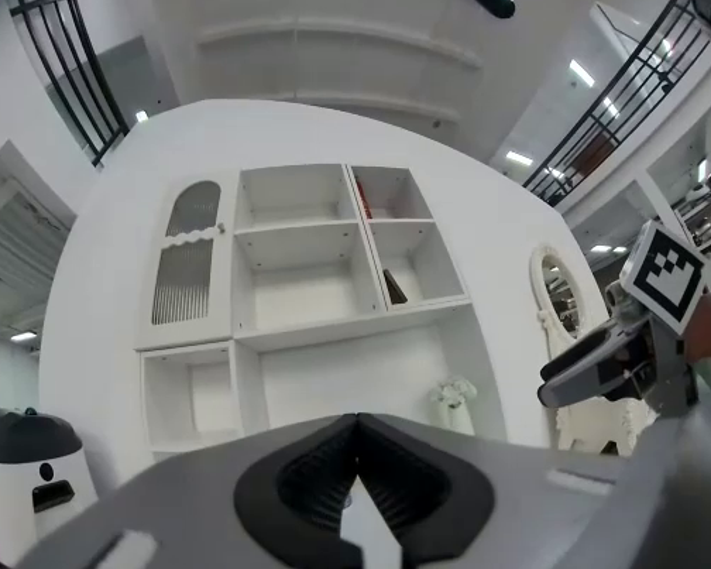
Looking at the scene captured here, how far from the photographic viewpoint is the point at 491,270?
40.81 inches

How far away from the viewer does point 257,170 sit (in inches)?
28.84

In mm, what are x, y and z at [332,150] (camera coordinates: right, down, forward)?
(-145, -854, 1251)

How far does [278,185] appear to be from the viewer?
0.819 meters

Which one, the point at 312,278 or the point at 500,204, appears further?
the point at 500,204

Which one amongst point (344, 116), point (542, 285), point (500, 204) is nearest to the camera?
point (542, 285)

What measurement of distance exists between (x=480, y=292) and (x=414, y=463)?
1076 millimetres

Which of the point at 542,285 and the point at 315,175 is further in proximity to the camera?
the point at 542,285

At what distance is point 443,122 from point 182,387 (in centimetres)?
594.3

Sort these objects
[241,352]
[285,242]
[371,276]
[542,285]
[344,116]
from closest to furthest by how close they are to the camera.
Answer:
1. [241,352]
2. [371,276]
3. [285,242]
4. [542,285]
5. [344,116]

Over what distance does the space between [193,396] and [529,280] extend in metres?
1.751

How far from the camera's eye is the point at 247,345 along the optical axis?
0.549m

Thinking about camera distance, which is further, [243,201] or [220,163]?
[220,163]

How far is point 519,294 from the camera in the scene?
3.328 feet

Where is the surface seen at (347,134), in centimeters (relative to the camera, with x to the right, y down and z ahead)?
(-5.4, -107.0, 137.6)

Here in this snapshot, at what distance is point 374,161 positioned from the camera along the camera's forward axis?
1.261 m

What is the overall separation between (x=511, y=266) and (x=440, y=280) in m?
0.701

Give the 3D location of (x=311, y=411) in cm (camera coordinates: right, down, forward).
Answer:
(-15.1, 42.2, 62.6)

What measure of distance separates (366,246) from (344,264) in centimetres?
25.2

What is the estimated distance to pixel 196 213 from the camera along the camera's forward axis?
0.590 m

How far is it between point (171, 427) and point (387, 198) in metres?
1.211

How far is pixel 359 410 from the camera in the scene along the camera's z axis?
2.135 feet

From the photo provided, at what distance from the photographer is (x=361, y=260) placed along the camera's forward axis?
687mm
